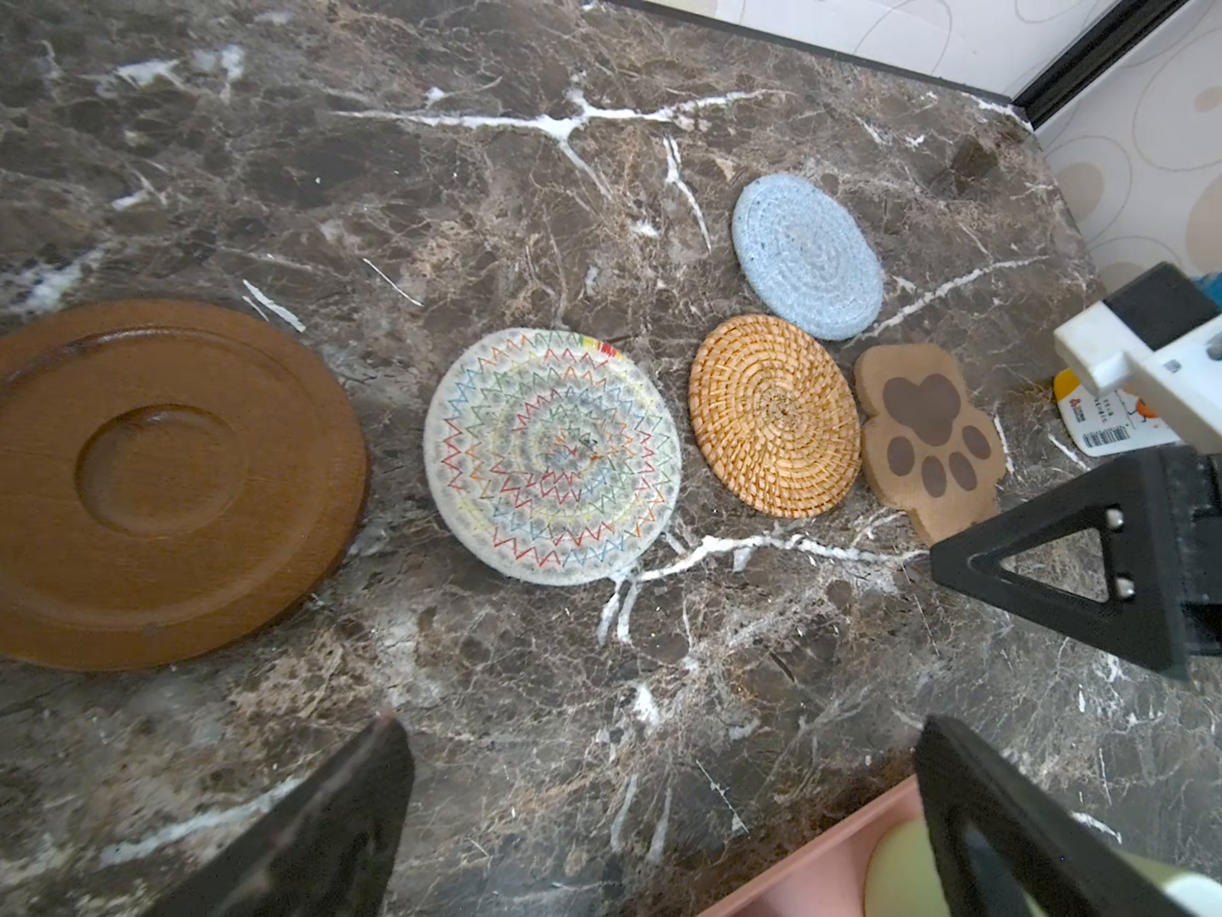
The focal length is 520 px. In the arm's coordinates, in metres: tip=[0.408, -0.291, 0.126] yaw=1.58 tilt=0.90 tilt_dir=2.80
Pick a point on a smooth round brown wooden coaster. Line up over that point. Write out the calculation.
Smooth round brown wooden coaster: pixel (154, 447)
Where the gripper would land: (538, 713)
Offset right in the image ≈ -0.127 m
Offset up in the image ≈ 0.076 m
Image right, in the arm's axes = (cos(yaw), sin(yaw)) = (cos(1.58), sin(1.58)) = (-0.009, 1.000)
Image up, in the arm's axes = (-sin(yaw), cos(yaw)) = (-1.000, -0.009)
Move = offset right * image right + offset up * image up = -0.127 * (-0.009, 1.000) + 0.076 * (-1.000, -0.009) = (-0.075, -0.128) m
New position = tip + move = (0.408, -0.291) + (-0.075, -0.128) = (0.333, -0.419) m
Length of the move = sqrt((-0.075)^2 + (-0.128)^2) = 0.148 m
Lined up already (within 0.02 m)? 0.148 >= 0.02, so no
